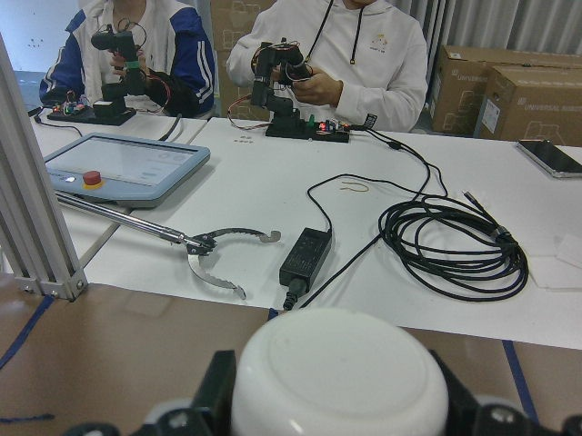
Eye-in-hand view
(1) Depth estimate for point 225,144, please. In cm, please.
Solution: 95.7 cm from the camera.
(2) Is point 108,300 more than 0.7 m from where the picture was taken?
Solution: no
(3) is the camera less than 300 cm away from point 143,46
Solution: yes
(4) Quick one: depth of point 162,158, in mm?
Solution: The camera is 827 mm from point 162,158.
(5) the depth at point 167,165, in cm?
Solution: 80.2 cm from the camera.
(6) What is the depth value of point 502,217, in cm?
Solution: Looks like 74.0 cm.
